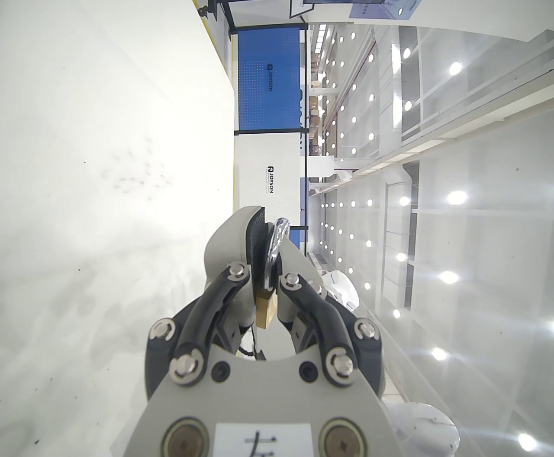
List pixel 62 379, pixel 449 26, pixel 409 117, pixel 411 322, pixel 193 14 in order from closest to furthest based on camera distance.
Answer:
1. pixel 62 379
2. pixel 193 14
3. pixel 449 26
4. pixel 409 117
5. pixel 411 322

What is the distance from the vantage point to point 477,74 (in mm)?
4603

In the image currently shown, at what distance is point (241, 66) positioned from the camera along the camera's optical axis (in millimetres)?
2940

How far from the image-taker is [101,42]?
16.3 cm

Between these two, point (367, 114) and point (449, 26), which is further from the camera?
point (367, 114)

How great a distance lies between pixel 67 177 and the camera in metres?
0.15

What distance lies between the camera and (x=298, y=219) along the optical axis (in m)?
3.12

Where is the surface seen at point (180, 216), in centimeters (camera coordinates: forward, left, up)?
(33.7, 14.7, 2.0)

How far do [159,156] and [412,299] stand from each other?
9.63 metres

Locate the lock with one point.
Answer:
[265,308]

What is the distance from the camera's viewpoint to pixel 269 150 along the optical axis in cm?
301.0

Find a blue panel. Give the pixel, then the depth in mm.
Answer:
(268, 82), 2927 mm

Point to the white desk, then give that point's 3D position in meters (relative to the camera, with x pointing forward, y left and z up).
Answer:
[108,130], at (0.183, 0.149, 0.091)

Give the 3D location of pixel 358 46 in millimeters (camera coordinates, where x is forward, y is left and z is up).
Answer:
(7469, -3385, 6944)

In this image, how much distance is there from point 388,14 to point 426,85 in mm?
4865

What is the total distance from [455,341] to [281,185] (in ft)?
25.98

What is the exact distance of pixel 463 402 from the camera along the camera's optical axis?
18.595 feet

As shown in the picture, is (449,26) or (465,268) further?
(465,268)

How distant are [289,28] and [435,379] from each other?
34.725ft

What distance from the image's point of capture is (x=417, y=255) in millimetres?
7502
